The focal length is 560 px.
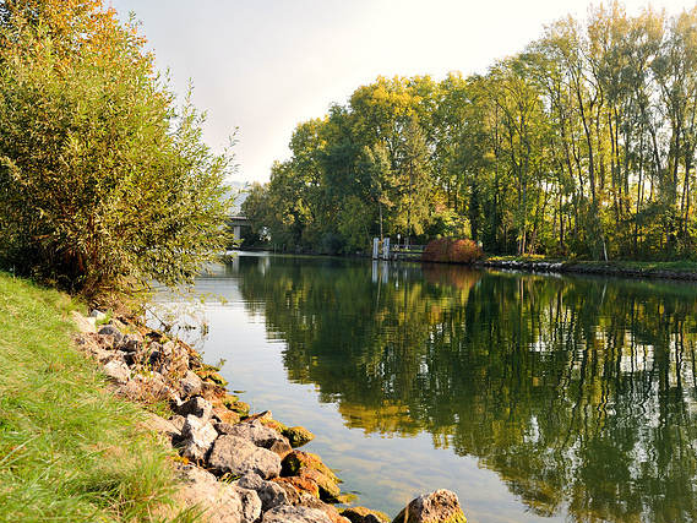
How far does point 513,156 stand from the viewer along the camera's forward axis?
54751mm

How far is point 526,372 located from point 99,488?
9.58 meters

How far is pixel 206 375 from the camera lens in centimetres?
1038

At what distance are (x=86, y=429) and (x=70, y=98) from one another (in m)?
7.79

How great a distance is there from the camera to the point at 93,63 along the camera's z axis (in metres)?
11.6

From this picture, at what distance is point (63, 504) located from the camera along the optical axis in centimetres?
299

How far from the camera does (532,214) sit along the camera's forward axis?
57759 millimetres

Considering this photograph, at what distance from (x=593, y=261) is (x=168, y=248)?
4196 centimetres

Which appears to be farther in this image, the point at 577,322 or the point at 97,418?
the point at 577,322

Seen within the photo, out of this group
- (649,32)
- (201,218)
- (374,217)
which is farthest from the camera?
(374,217)

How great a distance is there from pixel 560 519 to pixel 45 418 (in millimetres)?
4846

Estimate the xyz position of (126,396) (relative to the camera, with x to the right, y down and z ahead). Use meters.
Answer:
(-2.56, 1.56, 6.55)

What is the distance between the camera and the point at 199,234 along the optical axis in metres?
12.2

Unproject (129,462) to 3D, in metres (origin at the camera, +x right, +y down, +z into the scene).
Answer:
(-1.54, 1.41, 3.97)

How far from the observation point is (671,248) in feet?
141

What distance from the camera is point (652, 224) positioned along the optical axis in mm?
43128

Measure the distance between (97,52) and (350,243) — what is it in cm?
6072

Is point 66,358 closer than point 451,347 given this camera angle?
Yes

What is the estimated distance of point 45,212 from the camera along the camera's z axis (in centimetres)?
1041

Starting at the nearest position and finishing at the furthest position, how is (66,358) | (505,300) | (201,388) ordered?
1. (66,358)
2. (201,388)
3. (505,300)

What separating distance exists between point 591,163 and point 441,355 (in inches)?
1519

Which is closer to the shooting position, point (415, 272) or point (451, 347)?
point (451, 347)

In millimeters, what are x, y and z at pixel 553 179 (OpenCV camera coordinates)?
(20641, -8286, 56684)
